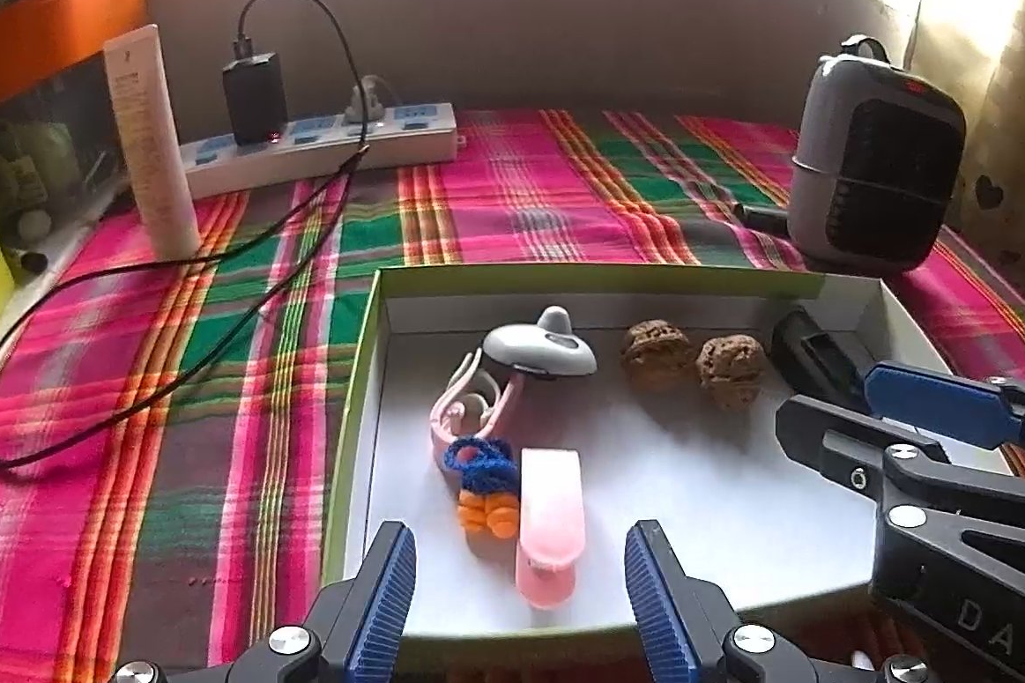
A caption banner slides in from one edge of the photo. From which edge, top or bottom, must it come to cover the blue-and-orange knitted charm before the pink-and-grey handled gadget?
A) top
B) bottom
B
If the photo were flipped upside down, which of the pink clip or the pink-and-grey handled gadget would end up nearer the top edge?
A) the pink-and-grey handled gadget
B) the pink clip
B
